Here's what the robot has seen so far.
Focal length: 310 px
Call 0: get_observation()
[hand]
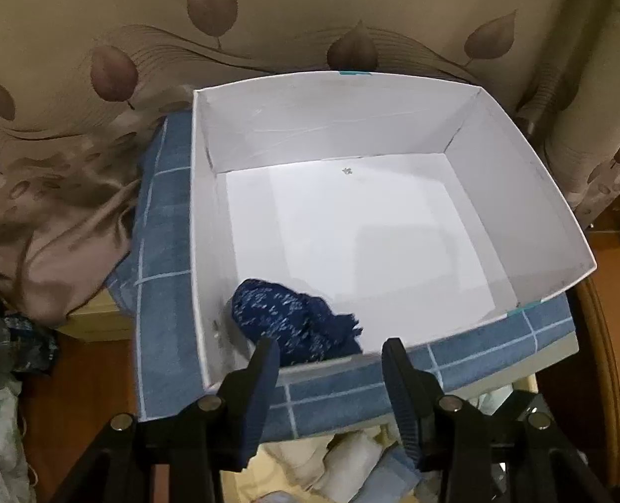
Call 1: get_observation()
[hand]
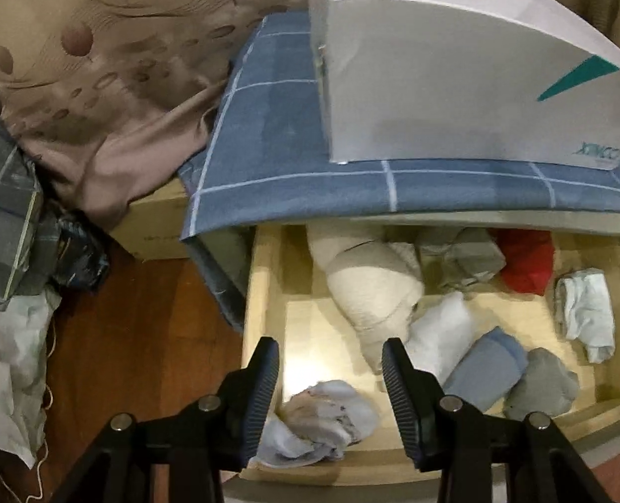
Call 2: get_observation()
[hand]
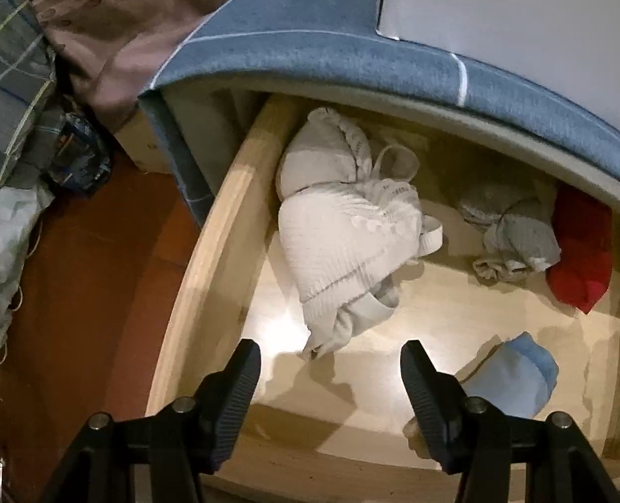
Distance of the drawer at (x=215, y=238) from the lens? Roughly 5.9 inches.
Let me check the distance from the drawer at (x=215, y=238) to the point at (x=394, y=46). Just about 4.8 inches.
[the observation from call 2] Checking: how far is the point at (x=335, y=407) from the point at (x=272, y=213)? Around 5.6 inches, point to point.
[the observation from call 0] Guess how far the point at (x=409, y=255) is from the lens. About 11.8 inches from the camera.
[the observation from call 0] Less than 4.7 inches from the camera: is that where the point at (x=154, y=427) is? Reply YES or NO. YES
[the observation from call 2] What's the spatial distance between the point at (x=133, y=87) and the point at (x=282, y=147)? Close to 15.9 inches.
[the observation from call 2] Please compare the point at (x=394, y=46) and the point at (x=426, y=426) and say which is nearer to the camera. The point at (x=426, y=426), it seems.
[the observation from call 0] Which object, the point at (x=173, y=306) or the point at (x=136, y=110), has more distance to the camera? The point at (x=136, y=110) is further.
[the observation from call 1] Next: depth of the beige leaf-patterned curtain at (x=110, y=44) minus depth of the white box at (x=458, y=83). 7.9 inches.
